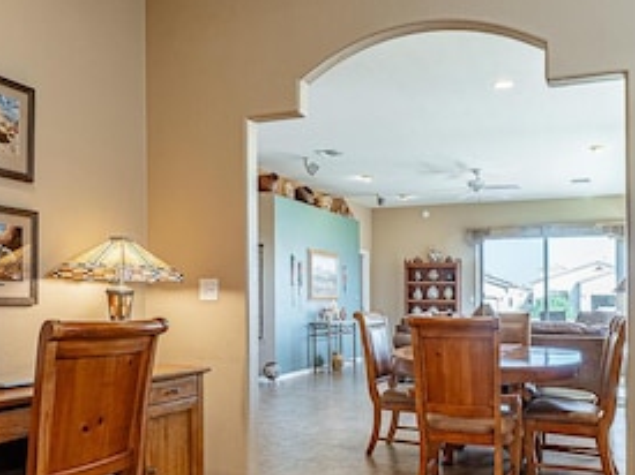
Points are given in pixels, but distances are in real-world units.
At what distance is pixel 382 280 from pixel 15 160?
890 centimetres

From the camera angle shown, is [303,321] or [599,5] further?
[303,321]

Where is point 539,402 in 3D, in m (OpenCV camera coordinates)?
(1.35, 1.01, 3.46)

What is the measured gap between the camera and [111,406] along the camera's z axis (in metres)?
1.92

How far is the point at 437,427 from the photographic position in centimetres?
309

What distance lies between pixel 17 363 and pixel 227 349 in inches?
38.8

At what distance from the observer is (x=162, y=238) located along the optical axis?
337cm

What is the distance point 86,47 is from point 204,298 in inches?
54.2

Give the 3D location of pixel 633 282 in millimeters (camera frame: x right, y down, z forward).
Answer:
(1240, 188, 2293)

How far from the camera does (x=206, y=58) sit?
3.40 metres

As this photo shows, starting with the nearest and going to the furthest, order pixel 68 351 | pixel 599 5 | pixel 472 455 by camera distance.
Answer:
pixel 68 351
pixel 599 5
pixel 472 455

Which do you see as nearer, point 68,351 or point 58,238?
point 68,351

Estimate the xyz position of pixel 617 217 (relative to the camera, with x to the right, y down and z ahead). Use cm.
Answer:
(486, -26, 964)

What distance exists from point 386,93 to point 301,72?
226 cm

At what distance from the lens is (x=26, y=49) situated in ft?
9.53

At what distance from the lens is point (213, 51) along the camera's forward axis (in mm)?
3387

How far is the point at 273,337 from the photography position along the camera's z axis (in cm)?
791

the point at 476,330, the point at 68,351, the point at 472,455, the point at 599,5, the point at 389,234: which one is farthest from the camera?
the point at 389,234

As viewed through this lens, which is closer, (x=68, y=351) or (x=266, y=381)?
(x=68, y=351)

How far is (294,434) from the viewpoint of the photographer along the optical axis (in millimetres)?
4761

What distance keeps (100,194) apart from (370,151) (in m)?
4.44

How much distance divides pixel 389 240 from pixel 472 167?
3.54 m

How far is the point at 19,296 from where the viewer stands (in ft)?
8.85
